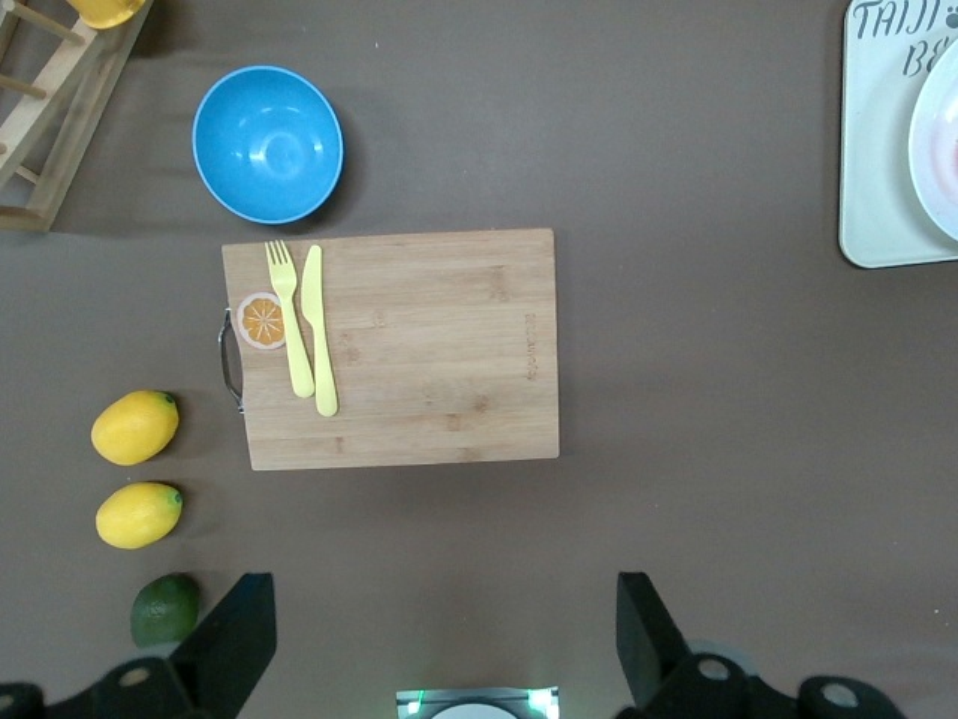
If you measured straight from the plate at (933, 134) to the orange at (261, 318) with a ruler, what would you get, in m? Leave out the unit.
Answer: 0.686
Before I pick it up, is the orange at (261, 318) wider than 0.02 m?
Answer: Yes.
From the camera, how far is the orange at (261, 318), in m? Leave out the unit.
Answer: 0.581
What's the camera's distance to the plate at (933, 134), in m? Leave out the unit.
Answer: 0.562
